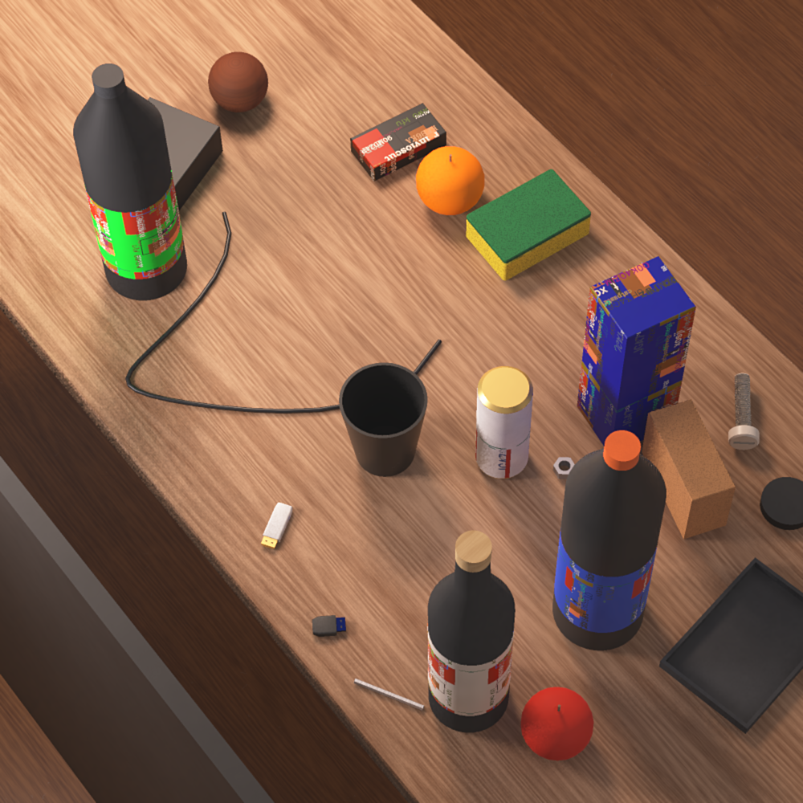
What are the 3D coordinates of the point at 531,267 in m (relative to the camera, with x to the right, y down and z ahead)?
(0.139, -0.142, 2.239)

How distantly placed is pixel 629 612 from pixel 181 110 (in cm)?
76.9

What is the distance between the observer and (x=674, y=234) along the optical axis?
128.16 inches

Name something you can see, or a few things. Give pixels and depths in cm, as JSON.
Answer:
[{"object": "box", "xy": [689, 468], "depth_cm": 201.9}, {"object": "plug", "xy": [276, 525], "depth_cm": 207.3}]

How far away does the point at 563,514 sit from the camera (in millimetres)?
1860

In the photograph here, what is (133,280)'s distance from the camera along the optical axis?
7.194ft

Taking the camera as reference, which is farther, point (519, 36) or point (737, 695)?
point (519, 36)

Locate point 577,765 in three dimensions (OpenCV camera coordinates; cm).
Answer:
(16.3, 33.6, 194.5)

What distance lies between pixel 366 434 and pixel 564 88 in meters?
1.52

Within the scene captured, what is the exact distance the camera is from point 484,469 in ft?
6.88

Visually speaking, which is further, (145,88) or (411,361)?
(145,88)

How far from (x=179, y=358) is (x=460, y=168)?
1.174 feet

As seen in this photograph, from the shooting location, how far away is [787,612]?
6.630 ft

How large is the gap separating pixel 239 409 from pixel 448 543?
261 millimetres

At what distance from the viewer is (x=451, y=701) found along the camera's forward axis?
191.1 cm

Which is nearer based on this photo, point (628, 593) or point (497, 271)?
point (628, 593)

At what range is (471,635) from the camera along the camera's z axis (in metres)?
1.80

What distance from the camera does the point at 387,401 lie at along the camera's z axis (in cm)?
210.4
